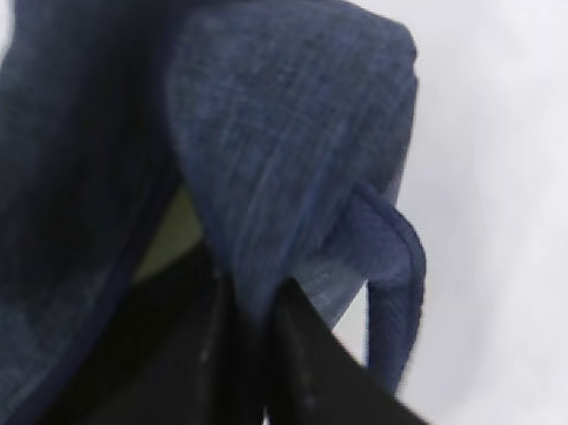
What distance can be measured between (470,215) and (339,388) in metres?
0.271

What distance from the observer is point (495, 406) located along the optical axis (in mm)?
314

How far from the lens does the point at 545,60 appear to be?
352 mm

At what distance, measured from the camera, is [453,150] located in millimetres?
336

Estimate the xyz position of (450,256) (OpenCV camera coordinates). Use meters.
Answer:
(0.092, 0.024, 0.326)

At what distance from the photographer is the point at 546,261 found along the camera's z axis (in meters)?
0.330

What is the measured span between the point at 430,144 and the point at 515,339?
0.115 m

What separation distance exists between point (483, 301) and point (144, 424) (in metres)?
0.283

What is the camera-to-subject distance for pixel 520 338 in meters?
0.321

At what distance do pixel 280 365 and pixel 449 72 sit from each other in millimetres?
289

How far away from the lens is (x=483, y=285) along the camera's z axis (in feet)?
1.065

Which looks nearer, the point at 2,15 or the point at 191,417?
the point at 191,417

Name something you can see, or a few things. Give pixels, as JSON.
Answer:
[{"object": "bag", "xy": [295, 112]}]

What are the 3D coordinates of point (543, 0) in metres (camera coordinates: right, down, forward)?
(0.157, -0.129, 0.360)

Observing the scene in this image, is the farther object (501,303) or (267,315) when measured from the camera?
(501,303)

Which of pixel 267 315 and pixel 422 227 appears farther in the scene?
pixel 422 227

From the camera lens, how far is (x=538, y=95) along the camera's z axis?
0.348 m

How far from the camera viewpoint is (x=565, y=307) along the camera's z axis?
32.6 centimetres
